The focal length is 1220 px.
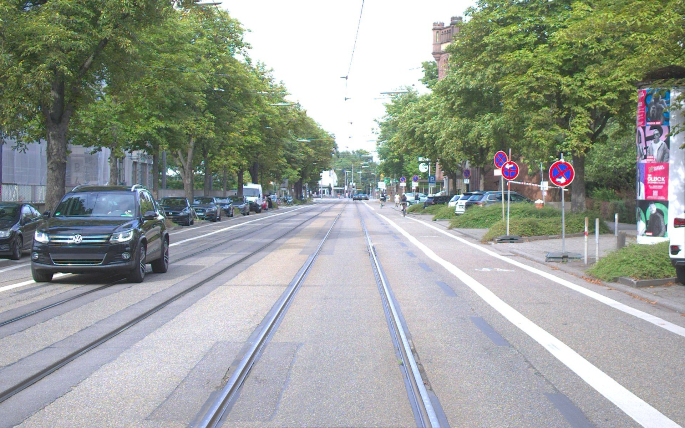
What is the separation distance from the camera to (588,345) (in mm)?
12581

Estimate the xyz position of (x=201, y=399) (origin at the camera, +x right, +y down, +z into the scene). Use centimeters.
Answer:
(-103, 140, 908)

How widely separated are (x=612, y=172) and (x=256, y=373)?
168 ft

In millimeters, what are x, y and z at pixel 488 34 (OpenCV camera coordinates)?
(5169, -6031, 42457)

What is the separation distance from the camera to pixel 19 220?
1186 inches

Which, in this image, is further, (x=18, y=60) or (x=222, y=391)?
(x=18, y=60)

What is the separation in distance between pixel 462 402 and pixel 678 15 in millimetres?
16102

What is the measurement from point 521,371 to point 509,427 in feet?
8.43

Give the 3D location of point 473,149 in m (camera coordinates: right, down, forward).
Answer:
(8.62, -3.82, 78.76)

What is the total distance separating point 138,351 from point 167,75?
35112 mm

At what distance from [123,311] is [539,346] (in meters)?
5.70

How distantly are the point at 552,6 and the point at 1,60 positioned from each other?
18.5 meters

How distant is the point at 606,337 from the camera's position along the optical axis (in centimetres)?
1336

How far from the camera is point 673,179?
27.4m

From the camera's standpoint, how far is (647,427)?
8.06m

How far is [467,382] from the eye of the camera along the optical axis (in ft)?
32.3

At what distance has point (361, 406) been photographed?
8667 millimetres

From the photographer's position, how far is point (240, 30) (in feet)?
216

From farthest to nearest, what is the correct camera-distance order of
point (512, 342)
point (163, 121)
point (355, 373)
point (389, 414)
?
1. point (163, 121)
2. point (512, 342)
3. point (355, 373)
4. point (389, 414)

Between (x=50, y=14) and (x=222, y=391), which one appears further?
(x=50, y=14)

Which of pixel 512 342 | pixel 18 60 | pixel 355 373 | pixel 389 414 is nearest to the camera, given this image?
pixel 389 414

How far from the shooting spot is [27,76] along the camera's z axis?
31.3 m

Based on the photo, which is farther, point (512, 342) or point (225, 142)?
point (225, 142)
